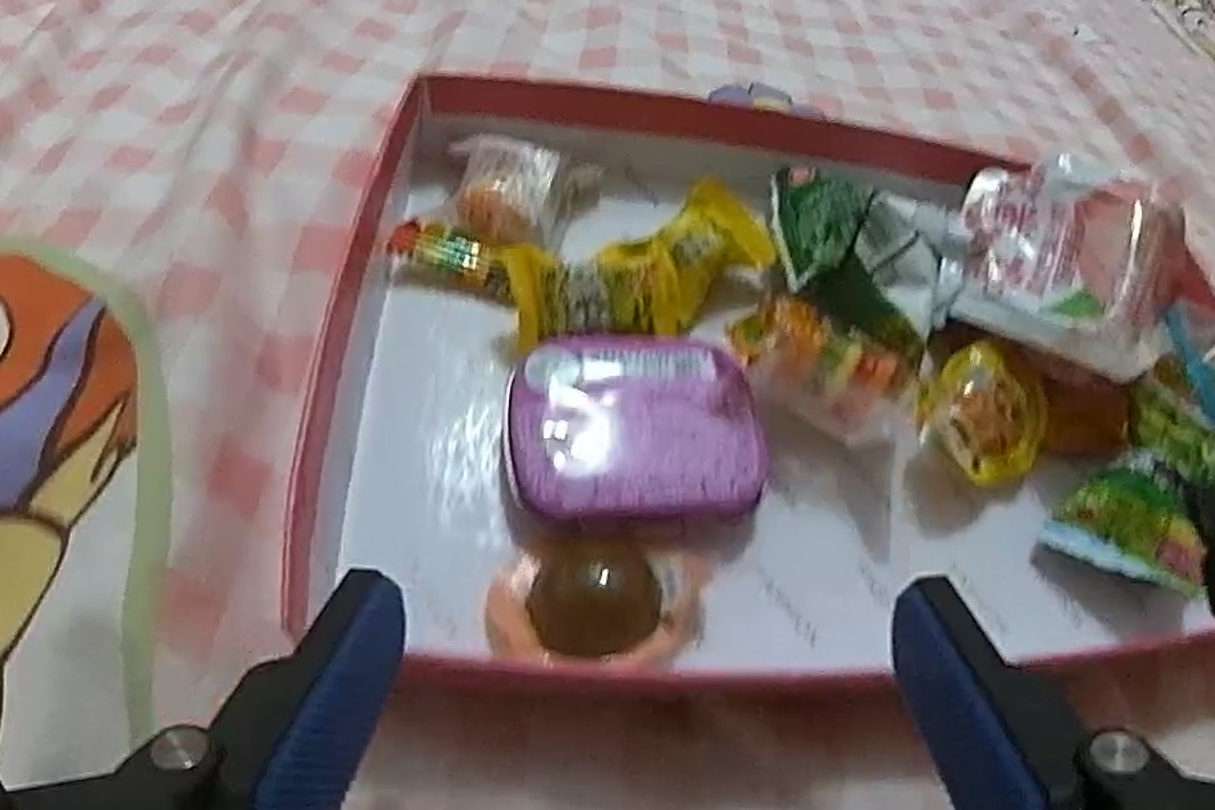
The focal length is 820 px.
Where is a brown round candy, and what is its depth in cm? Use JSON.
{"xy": [597, 600], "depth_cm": 16.0}
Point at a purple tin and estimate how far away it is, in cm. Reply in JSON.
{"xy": [629, 426], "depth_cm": 18.1}
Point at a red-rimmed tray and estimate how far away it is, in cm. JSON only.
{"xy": [336, 377], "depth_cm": 17.0}
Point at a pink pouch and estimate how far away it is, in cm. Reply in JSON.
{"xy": [1077, 247], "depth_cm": 20.9}
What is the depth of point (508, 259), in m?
0.200
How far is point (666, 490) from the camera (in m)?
0.174
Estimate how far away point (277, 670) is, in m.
0.085
